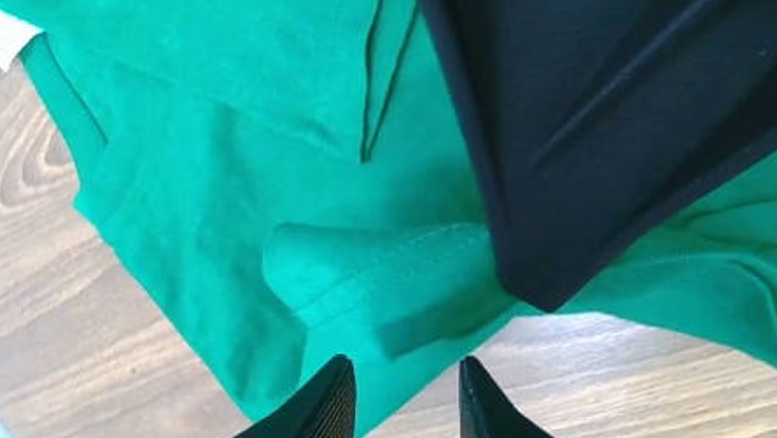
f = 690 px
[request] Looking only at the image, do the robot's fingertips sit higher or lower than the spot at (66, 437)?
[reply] Higher
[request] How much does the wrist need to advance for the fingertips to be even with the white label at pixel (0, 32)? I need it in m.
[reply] 0.177 meters
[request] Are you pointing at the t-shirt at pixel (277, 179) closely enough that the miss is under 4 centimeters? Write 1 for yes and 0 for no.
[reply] 0
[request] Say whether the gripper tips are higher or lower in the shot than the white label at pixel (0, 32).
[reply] Lower
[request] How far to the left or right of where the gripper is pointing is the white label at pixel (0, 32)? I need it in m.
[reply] Left: 0.172 meters
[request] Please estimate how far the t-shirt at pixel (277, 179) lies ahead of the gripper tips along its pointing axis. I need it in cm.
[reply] 11.4 centimeters
